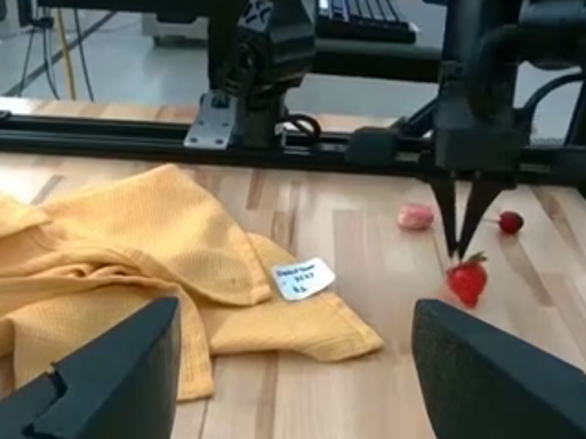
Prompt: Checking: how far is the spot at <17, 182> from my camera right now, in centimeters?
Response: approx. 60.8 cm

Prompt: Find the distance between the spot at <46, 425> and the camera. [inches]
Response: approx. 2.3 in

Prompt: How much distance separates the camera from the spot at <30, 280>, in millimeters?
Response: approx. 402 mm

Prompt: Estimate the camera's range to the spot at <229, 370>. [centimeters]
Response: approx. 40.9 cm

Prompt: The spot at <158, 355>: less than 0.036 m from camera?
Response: no

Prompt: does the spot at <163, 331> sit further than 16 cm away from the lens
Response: no

